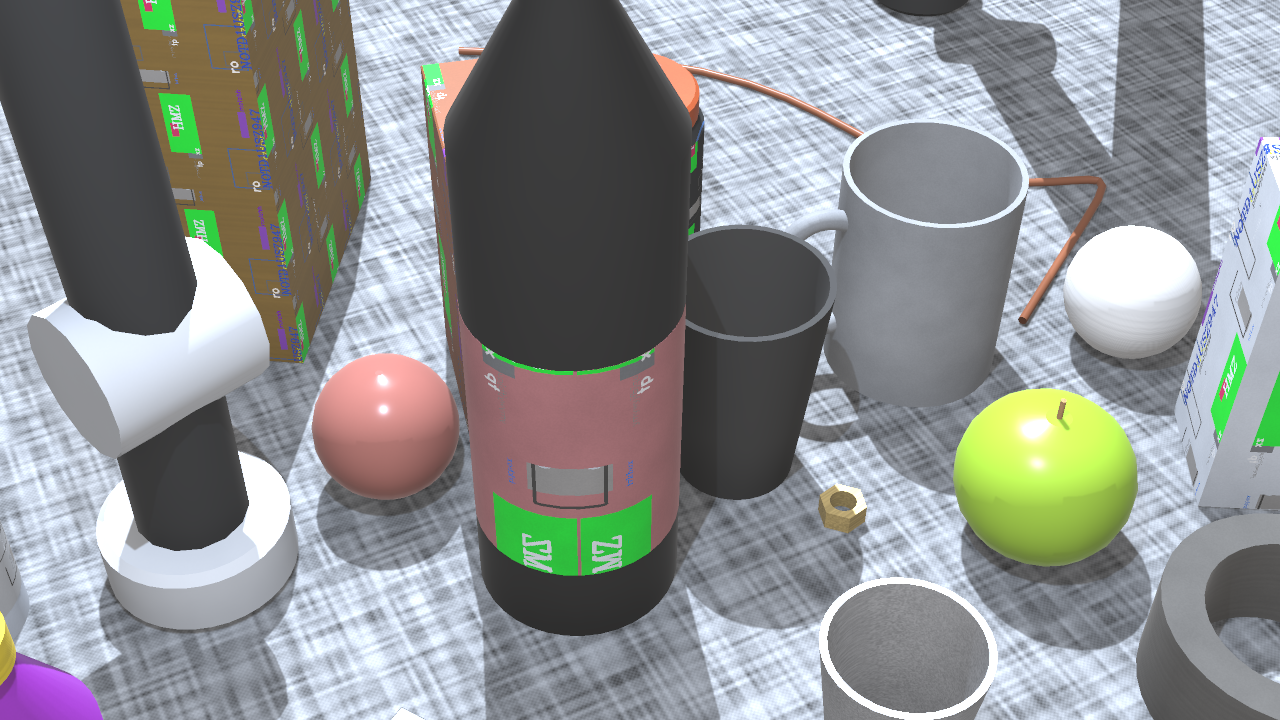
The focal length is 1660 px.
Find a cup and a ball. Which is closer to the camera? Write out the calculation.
Cup: at (749, 375), depth ≈ 70.3 cm
Ball: at (1132, 292), depth ≈ 79.9 cm
Depths: 70.3 < 79.9
Answer: cup
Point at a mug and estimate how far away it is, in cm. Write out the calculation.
Location: (917, 272)
Opposite edges: (868, 396), (925, 119)
Size in pixels = √((925 - 868)² + (396 - 119)²) = 283 px
Physical size ≈ 13.8 cm
Depth = focal length × physical size / size in pixels = 1660 × 13.8 / 283 = 80.9 cm
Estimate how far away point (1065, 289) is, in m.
0.832
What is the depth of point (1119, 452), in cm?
70.5
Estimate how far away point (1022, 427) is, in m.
0.706
